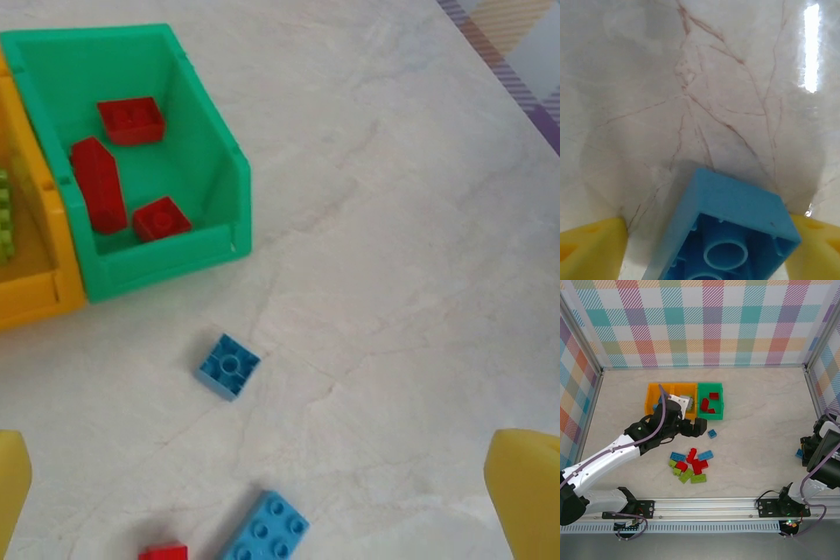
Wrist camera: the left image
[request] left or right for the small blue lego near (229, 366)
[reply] From what I can see, left.
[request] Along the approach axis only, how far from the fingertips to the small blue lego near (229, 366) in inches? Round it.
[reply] 7 in ahead.
